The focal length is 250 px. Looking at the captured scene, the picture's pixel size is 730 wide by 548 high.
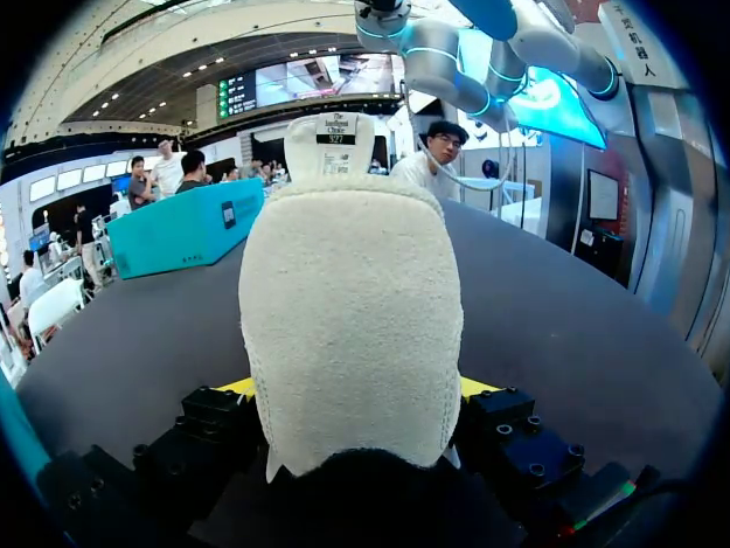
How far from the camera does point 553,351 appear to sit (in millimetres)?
148

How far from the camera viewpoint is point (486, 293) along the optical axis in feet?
0.788

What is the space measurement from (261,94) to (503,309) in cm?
698.1

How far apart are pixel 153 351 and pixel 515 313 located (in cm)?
35.4

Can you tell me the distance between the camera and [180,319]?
0.719 ft

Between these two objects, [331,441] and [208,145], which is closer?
[331,441]

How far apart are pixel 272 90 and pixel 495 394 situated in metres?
6.997

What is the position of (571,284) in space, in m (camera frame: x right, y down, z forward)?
(0.273, 0.011, 0.241)

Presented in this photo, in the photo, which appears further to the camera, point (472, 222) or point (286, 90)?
point (286, 90)

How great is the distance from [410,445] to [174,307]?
319mm

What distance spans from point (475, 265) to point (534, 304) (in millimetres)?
109

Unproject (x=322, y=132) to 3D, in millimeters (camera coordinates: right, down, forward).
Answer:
(-30, -105, 159)

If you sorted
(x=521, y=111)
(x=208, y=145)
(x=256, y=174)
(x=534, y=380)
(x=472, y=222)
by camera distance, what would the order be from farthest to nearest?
1. (x=208, y=145)
2. (x=256, y=174)
3. (x=521, y=111)
4. (x=472, y=222)
5. (x=534, y=380)

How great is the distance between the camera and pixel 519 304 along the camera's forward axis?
0.215 metres

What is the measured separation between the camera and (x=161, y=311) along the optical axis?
9.29 inches

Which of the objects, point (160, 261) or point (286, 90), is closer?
point (160, 261)

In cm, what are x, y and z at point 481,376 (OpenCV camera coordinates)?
(7.8, 6.7, 14.1)

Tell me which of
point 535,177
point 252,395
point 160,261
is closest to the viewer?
point 252,395

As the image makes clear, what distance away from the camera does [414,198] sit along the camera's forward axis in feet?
0.203

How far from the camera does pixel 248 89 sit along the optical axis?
4.488 meters

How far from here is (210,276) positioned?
0.331 metres

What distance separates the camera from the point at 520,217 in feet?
5.289

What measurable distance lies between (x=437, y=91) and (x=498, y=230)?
0.317m
